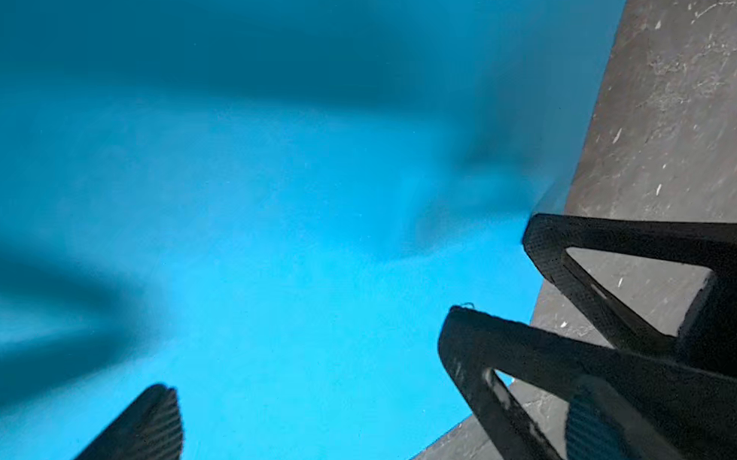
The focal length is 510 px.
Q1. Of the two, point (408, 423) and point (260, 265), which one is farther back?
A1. point (408, 423)

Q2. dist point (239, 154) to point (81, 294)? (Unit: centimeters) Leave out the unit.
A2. 3.6

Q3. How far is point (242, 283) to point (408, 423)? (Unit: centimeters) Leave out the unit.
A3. 11.1

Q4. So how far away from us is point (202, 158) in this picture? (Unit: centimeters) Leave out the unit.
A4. 9.7

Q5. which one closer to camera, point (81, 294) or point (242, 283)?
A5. point (81, 294)

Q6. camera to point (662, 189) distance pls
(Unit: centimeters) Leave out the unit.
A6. 27.9

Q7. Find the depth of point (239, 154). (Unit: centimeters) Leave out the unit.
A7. 10.1

